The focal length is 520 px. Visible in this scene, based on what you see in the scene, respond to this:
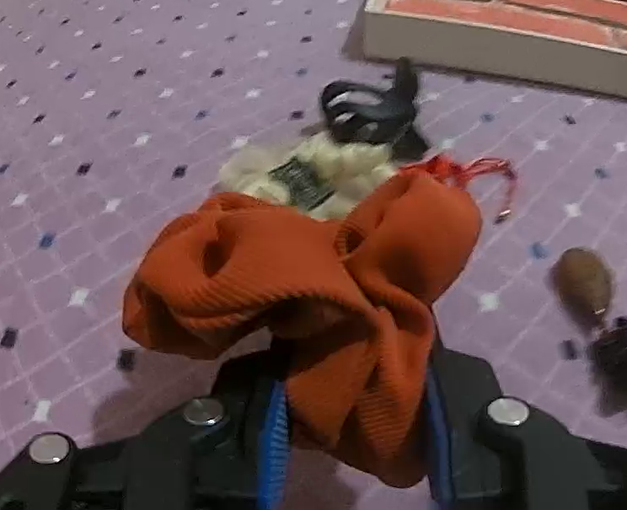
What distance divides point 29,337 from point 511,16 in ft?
1.329

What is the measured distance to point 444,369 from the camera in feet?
0.301

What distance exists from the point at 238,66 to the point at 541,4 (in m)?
0.285

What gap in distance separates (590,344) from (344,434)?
0.125 meters

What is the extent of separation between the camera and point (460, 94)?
295 mm

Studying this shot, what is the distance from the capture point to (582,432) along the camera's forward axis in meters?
0.152

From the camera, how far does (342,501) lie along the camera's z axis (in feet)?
0.477

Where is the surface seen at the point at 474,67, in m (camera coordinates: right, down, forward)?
(0.104, -0.120, 0.309)

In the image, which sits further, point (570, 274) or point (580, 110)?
point (580, 110)

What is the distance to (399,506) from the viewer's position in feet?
0.470

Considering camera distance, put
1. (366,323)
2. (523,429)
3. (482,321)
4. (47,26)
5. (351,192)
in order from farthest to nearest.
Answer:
(47,26)
(351,192)
(482,321)
(366,323)
(523,429)

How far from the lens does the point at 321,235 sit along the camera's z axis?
103 millimetres

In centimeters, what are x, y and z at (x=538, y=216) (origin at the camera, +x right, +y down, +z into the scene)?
(10.3, -1.6, 22.2)

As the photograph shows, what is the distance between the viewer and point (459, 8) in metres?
0.382

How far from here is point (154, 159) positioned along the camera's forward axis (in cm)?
25.2

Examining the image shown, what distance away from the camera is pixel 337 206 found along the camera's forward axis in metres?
0.213

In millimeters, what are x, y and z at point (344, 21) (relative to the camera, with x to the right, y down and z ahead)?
(22, -177, 367)

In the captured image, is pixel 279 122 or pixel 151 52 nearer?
pixel 279 122

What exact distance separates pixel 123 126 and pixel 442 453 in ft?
0.843

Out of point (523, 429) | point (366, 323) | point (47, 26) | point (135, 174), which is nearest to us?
point (523, 429)

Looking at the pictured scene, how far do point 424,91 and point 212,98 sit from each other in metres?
0.127

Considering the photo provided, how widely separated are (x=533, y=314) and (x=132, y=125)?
8.91 inches

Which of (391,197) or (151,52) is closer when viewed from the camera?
(391,197)
